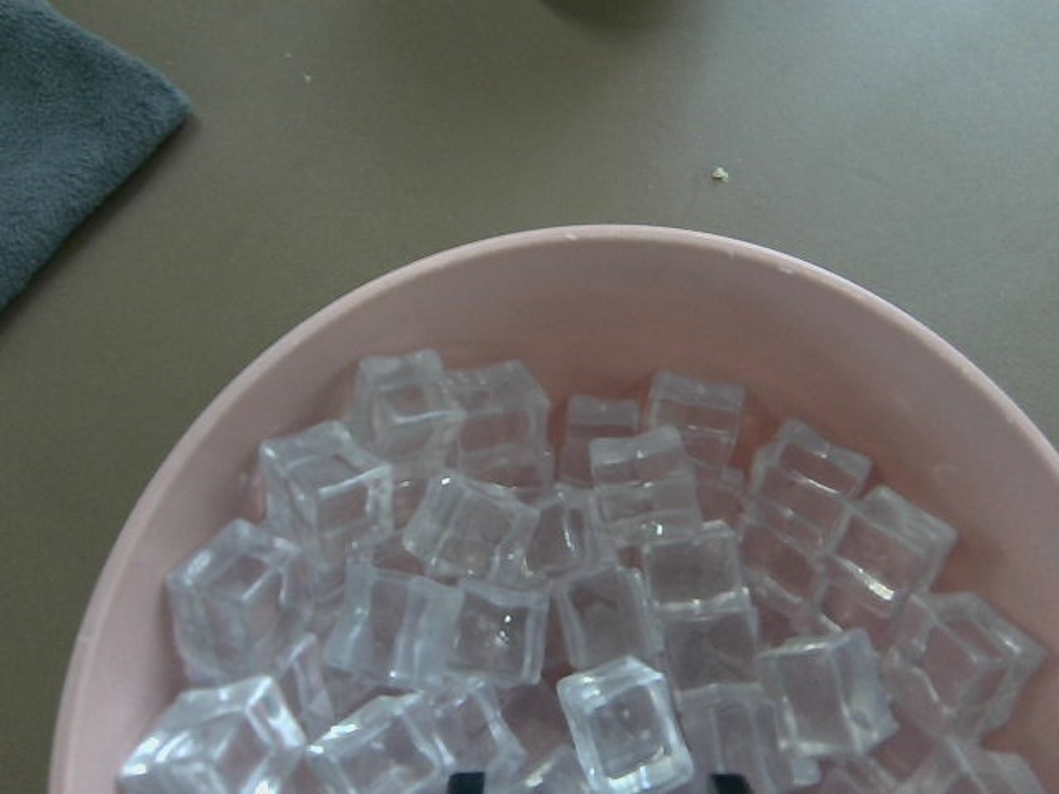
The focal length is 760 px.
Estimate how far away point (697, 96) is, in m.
0.29
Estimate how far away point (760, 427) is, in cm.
20.8
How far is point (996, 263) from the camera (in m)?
0.27
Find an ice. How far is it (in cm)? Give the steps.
Location: (225, 740)
Endpoints: (148, 735), (303, 735)
Size in pixels = 303 - 148 = 155 px
Physical size: about 3.0 cm
Depth = focal length * physical size / size in pixels = 760 * 3.0 / 155 = 14.7 cm
